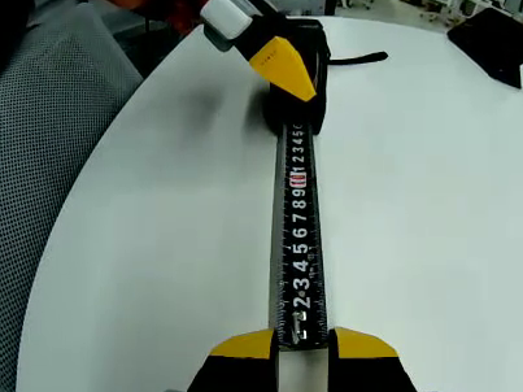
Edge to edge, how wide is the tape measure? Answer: I'd estimate 0.024 m.
